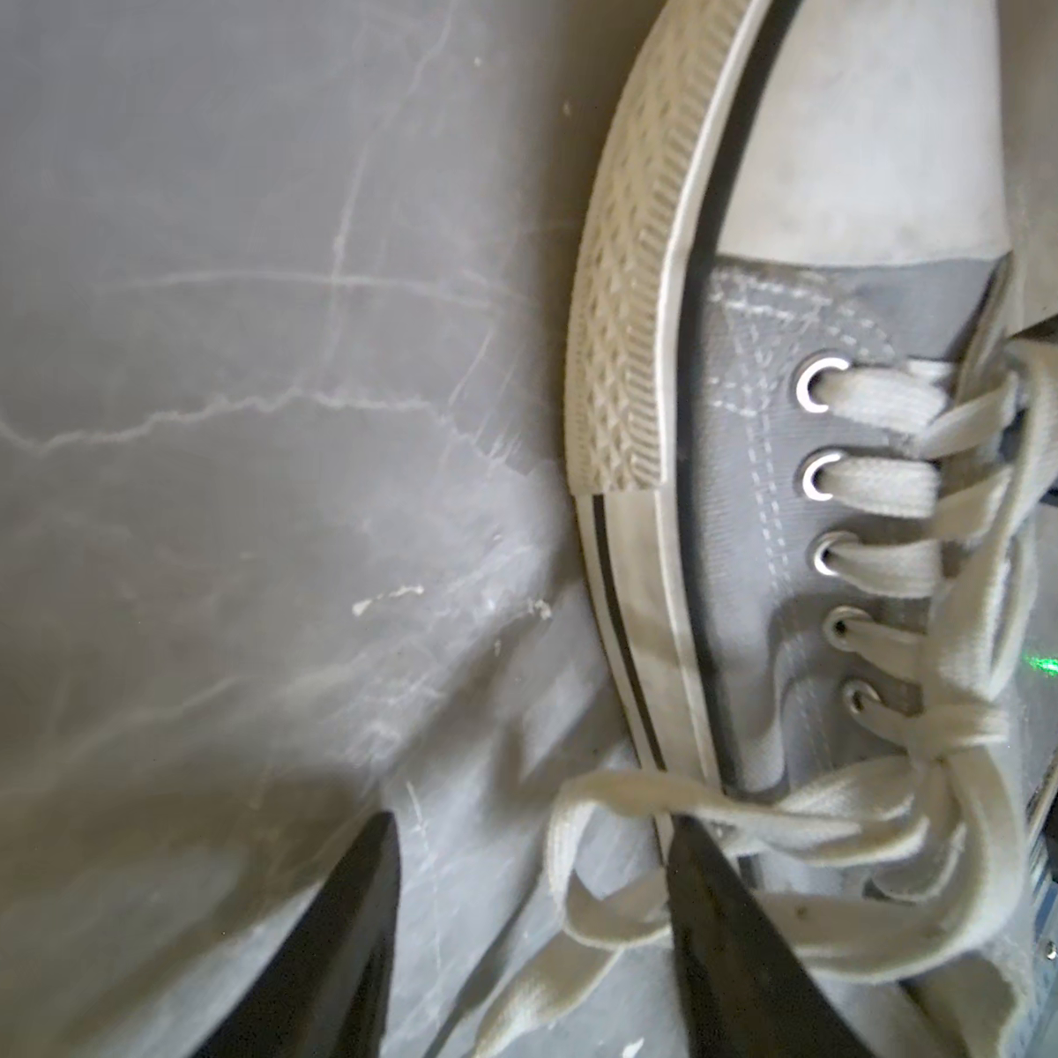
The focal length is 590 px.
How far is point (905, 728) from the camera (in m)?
0.106
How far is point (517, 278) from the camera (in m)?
0.100
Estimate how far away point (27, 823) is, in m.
0.073
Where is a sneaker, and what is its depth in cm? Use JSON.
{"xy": [800, 383], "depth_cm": 9.3}
